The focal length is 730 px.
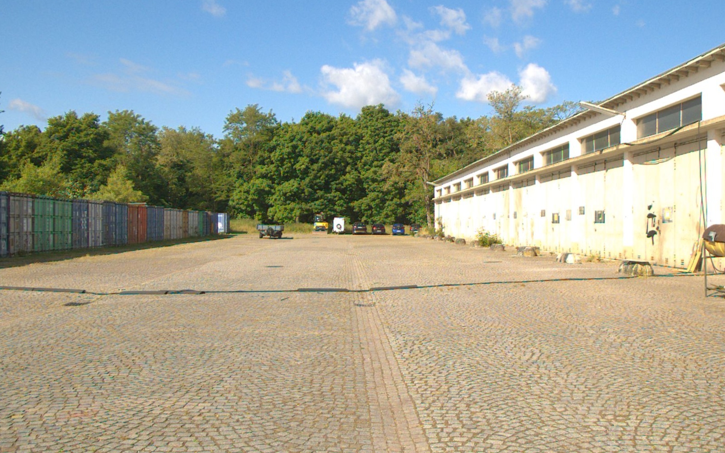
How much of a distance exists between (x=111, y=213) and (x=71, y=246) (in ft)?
22.7

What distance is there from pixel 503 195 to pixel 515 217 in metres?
3.40

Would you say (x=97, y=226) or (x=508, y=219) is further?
(x=508, y=219)

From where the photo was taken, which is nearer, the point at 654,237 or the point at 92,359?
the point at 92,359

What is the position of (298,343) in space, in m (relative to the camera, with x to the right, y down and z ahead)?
(-0.84, 1.45, 9.51)

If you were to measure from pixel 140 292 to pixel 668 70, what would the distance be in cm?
1587

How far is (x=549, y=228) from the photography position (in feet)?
117

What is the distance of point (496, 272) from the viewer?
21.1 metres

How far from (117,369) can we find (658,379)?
5533mm

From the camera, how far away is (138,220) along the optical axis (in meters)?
49.8

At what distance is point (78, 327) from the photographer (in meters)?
11.4

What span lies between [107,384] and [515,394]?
3.90 metres

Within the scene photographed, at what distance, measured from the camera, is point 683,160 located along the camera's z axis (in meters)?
21.4

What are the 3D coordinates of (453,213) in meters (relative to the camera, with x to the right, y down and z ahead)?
(8.44, -1.13, 67.18)

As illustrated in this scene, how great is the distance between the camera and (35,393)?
264 inches

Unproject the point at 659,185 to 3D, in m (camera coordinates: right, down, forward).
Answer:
(9.57, -1.26, 23.04)

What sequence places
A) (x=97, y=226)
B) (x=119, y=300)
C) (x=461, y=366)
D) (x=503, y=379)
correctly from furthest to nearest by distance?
(x=97, y=226)
(x=119, y=300)
(x=461, y=366)
(x=503, y=379)

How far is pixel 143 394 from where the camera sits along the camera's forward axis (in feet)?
21.7

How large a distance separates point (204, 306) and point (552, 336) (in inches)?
276

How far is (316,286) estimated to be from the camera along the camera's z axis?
1814 cm

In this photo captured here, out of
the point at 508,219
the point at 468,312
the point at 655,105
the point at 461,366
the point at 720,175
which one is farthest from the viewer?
the point at 508,219

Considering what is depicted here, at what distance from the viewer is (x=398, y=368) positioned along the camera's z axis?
26.4 feet

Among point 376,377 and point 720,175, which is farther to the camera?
point 720,175
